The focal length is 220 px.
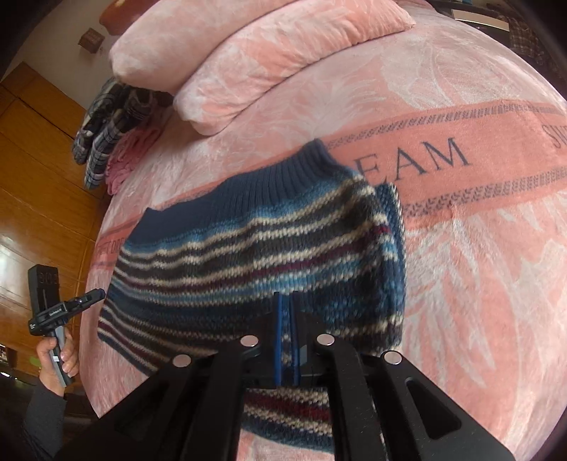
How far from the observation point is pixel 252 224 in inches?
7.91

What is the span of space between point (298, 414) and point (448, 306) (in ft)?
0.43

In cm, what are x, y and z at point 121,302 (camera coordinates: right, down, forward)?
(-29.0, 10.9, 30.0)

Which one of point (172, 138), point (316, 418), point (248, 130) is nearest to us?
point (316, 418)

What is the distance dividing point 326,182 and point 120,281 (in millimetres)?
394

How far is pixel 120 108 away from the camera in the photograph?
0.49 metres

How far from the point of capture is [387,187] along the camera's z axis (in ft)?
0.50

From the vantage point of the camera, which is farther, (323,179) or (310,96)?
(310,96)

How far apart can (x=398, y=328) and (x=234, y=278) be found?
138 millimetres

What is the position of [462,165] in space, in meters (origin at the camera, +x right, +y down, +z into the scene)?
(0.170, -0.073, 0.144)

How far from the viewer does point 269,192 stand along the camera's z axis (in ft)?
0.72

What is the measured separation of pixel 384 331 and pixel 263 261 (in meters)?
0.11

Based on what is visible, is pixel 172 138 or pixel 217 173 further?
pixel 172 138

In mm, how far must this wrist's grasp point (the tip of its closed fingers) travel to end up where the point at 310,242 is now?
57

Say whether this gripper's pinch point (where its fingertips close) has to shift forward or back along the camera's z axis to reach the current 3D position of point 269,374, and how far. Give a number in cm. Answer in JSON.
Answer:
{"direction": "back", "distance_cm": 6.4}

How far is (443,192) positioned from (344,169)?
9.4 centimetres

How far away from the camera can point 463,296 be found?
11.5 centimetres

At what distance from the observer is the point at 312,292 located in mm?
150

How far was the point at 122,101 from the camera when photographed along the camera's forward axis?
0.49m

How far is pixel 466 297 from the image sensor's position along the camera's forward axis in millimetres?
113

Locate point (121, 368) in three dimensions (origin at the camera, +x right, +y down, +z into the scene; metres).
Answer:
(-0.308, 0.241, 0.272)

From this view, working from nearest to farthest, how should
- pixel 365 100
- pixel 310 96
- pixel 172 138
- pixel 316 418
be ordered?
1. pixel 316 418
2. pixel 365 100
3. pixel 310 96
4. pixel 172 138

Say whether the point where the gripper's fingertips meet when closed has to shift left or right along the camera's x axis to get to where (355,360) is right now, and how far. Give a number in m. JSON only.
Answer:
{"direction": "right", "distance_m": 0.024}

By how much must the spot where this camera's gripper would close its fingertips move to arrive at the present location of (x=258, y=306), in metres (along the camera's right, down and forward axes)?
(-0.021, 0.015, 0.038)

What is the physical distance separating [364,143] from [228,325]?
228mm

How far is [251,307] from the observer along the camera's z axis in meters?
0.17

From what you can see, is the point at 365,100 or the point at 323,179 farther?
the point at 365,100
